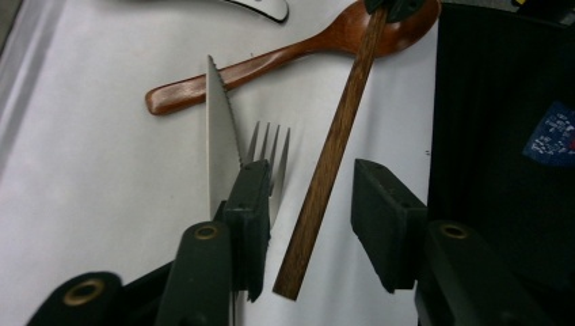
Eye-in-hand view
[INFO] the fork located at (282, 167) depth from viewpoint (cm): 16.9
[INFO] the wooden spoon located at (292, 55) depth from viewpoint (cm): 17.2
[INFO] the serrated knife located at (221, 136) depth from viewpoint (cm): 15.6
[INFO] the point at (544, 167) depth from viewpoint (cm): 18.6
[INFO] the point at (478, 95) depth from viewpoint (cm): 22.4
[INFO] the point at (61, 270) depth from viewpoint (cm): 15.4
